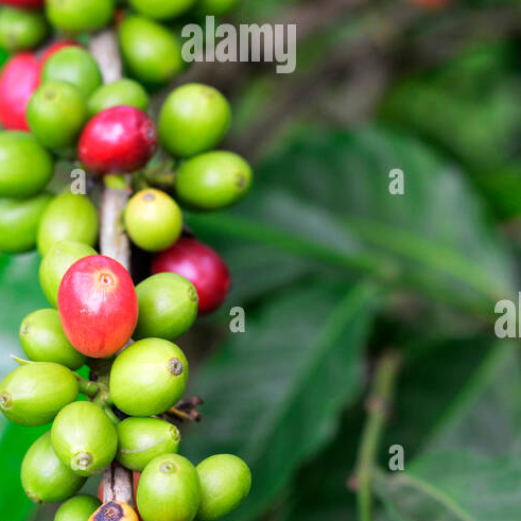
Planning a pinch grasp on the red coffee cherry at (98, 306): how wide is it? 1.1 cm.
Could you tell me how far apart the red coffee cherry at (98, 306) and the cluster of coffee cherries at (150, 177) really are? 4.7 cm.
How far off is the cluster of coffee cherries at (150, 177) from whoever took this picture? 26.0 cm.
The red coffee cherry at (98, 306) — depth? 21.6 cm.
